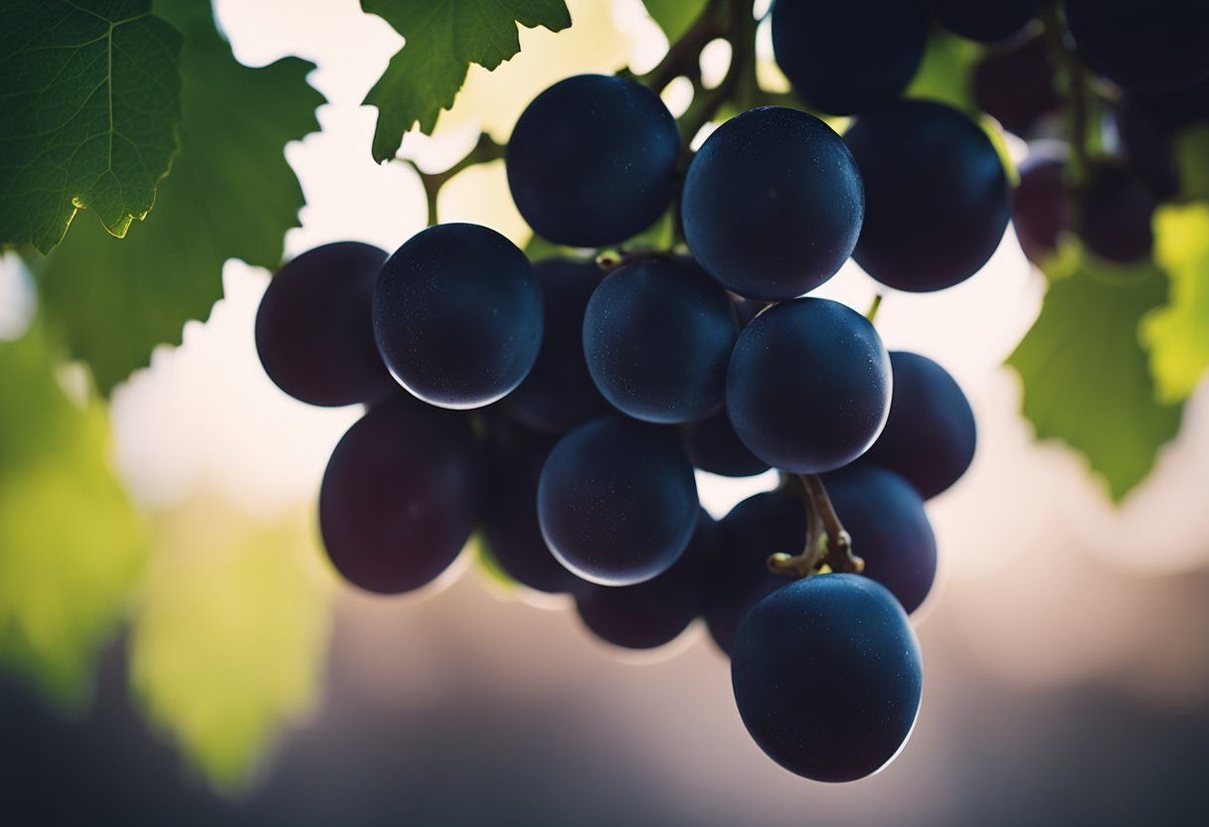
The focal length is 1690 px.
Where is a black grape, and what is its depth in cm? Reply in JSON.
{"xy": [827, 676], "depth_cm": 16.5}
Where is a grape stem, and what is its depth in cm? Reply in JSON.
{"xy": [818, 537], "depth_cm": 18.1}
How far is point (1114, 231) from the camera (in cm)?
24.2
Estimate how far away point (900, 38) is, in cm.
18.7
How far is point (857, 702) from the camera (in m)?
0.165
